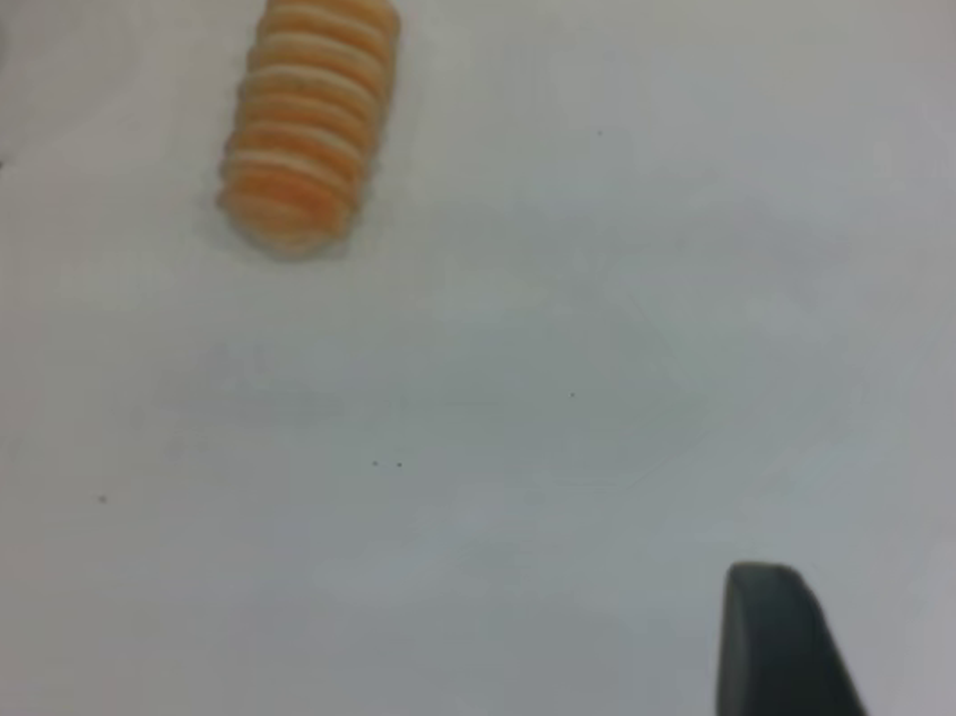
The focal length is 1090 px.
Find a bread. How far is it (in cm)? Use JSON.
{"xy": [311, 106], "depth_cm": 46.4}
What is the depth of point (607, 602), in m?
0.424
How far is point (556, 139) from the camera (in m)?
0.516
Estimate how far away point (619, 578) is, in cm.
42.8
